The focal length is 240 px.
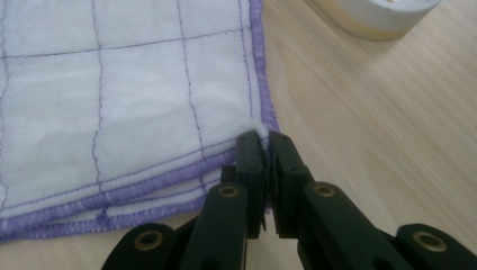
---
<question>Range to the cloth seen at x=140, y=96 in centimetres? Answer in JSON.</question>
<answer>{"estimate_cm": 12.1}</answer>
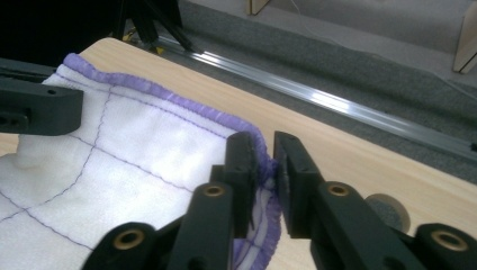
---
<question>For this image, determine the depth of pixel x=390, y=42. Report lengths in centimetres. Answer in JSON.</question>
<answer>{"estimate_cm": 133.3}</answer>
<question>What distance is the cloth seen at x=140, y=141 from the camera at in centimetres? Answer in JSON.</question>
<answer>{"estimate_cm": 11.5}</answer>
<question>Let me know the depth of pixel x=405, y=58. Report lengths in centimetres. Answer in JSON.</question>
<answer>{"estimate_cm": 125.6}</answer>
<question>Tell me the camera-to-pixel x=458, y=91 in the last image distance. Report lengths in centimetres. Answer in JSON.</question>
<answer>{"estimate_cm": 111.1}</answer>
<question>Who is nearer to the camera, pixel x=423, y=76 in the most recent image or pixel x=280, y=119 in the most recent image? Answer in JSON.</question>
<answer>{"estimate": "pixel x=280, y=119 in the most recent image"}</answer>
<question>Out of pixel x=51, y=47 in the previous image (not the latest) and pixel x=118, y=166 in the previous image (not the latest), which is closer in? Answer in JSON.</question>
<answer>{"estimate": "pixel x=118, y=166 in the previous image (not the latest)"}</answer>
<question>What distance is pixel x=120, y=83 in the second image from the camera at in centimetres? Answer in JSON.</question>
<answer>{"estimate_cm": 10.6}</answer>
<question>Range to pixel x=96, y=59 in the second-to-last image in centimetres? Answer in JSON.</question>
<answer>{"estimate_cm": 12.9}</answer>
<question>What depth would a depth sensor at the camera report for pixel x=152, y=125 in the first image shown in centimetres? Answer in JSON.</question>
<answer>{"estimate_cm": 11.0}</answer>
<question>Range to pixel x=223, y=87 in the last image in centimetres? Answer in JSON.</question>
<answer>{"estimate_cm": 38.2}</answer>
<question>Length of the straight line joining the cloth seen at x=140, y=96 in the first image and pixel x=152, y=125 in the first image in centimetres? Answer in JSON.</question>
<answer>{"estimate_cm": 2.1}</answer>
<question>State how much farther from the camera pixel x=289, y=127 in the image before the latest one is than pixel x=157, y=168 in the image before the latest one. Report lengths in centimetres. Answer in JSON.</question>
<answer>{"estimate_cm": 3.4}</answer>
